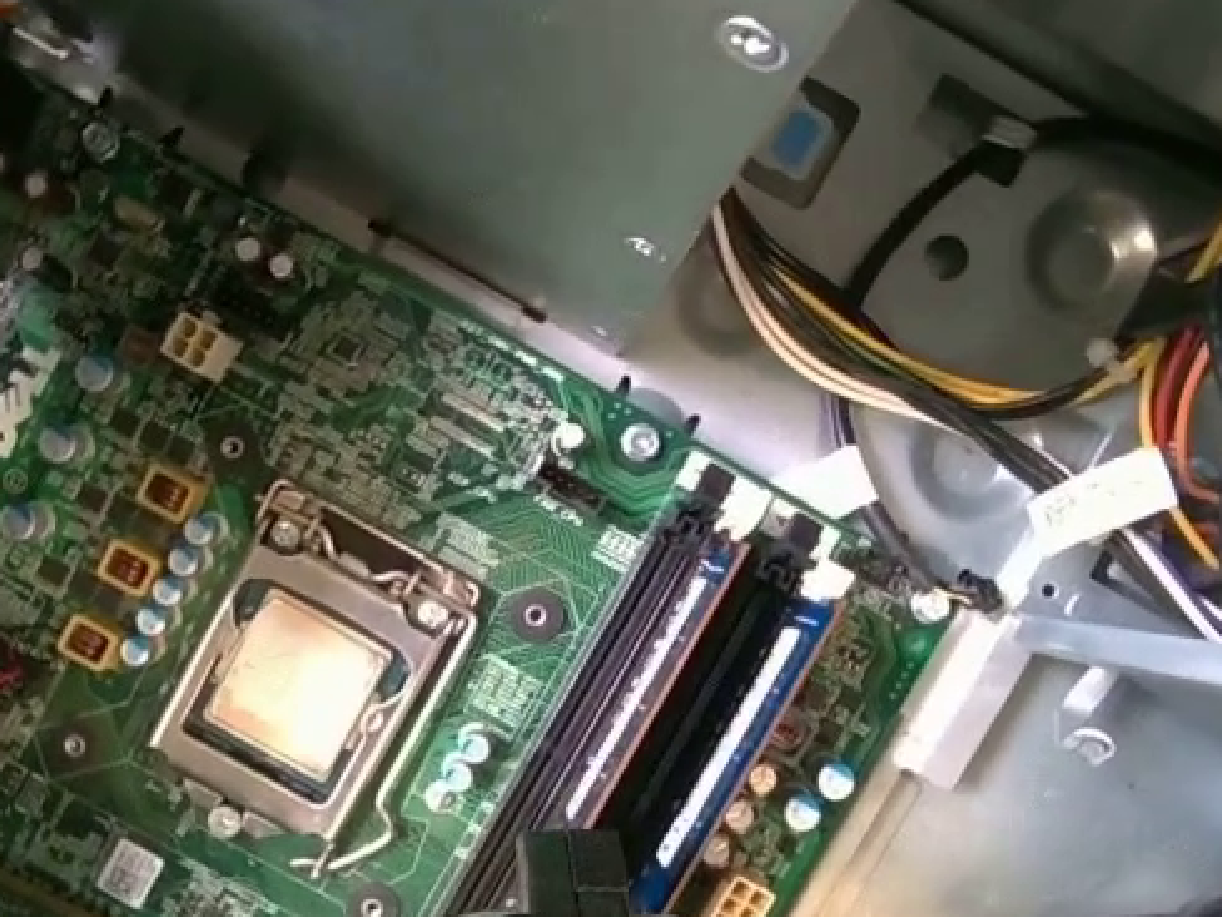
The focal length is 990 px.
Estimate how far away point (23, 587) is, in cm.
21.6
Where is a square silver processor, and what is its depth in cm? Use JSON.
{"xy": [329, 657], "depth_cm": 21.2}
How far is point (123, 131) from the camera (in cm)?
20.9
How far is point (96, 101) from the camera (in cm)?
21.2
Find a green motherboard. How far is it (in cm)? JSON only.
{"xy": [164, 414], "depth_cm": 21.4}
